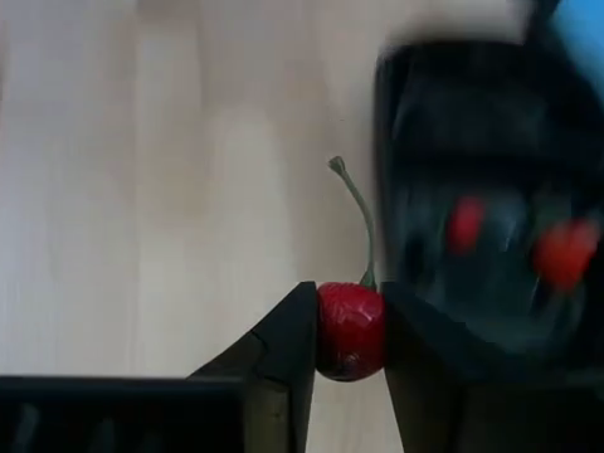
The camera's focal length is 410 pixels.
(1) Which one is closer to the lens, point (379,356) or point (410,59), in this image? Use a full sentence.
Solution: Weighing point (379,356) against point (410,59) for camera distance, the nearer is point (379,356).
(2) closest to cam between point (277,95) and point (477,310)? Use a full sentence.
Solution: Measured from the camera, the closer of point (277,95) and point (477,310) is point (477,310).
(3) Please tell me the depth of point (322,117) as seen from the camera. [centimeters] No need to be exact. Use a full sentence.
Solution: By my estimate, point (322,117) is 29 centimeters from the camera.
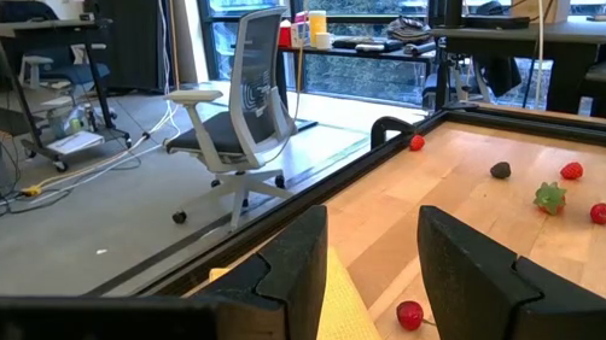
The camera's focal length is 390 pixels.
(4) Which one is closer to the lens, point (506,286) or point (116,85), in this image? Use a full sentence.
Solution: Weighing point (506,286) against point (116,85) for camera distance, the nearer is point (506,286).
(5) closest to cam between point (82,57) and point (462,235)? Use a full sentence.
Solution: Measured from the camera, the closer of point (82,57) and point (462,235) is point (462,235).
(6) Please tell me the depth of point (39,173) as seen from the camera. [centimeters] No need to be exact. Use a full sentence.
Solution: By my estimate, point (39,173) is 290 centimeters from the camera.
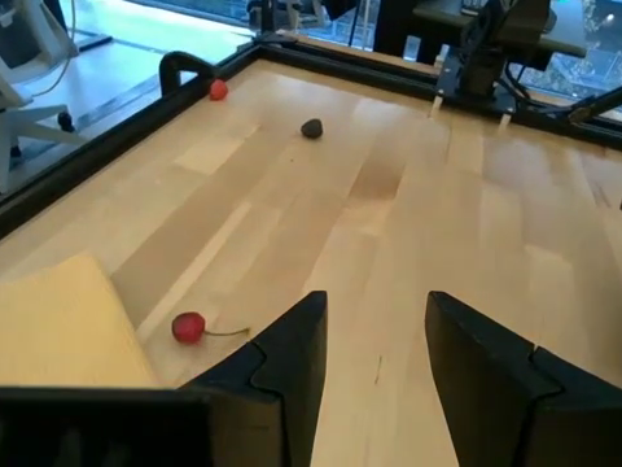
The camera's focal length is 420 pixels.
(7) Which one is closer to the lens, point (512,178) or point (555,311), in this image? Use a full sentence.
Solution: Weighing point (512,178) against point (555,311) for camera distance, the nearer is point (555,311).
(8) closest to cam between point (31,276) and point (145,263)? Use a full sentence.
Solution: Measured from the camera, the closer of point (31,276) and point (145,263) is point (31,276).
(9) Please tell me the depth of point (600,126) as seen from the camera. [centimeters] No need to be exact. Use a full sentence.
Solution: By my estimate, point (600,126) is 63 centimeters from the camera.
